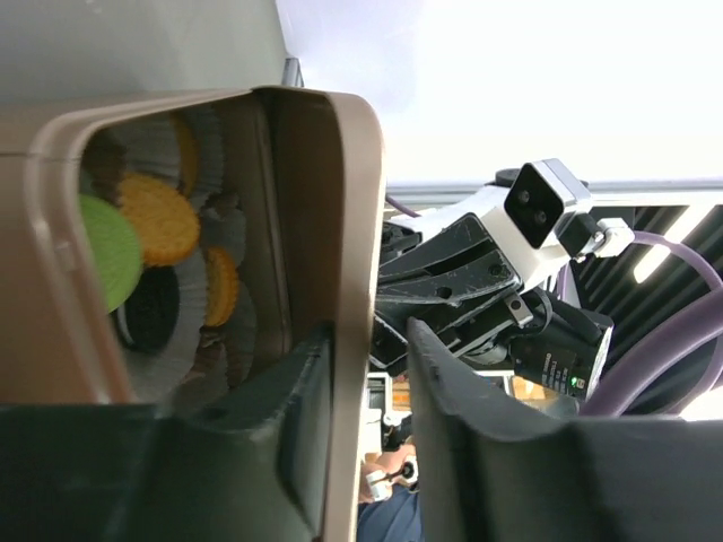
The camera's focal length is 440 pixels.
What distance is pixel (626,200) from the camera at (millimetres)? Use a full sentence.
Pixel (626,200) is at a depth of 829 mm.

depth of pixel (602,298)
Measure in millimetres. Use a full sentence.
Looking through the camera, pixel (602,298) is about 3417 mm away.

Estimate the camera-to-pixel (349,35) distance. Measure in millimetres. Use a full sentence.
Along the camera's viewing axis, pixel (349,35) is 593 mm out.

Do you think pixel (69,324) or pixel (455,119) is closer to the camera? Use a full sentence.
Between pixel (69,324) and pixel (455,119), the one that comes first in depth is pixel (69,324).

